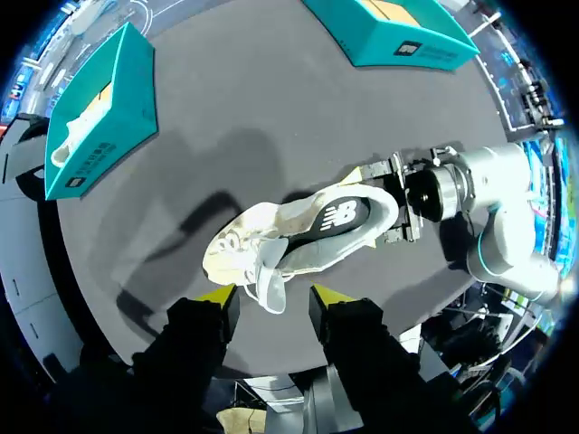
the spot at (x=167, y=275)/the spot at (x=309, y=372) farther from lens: The spot at (x=309, y=372).
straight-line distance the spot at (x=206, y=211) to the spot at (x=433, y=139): 47.4 centimeters.
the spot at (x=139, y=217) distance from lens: 31.8 centimeters.
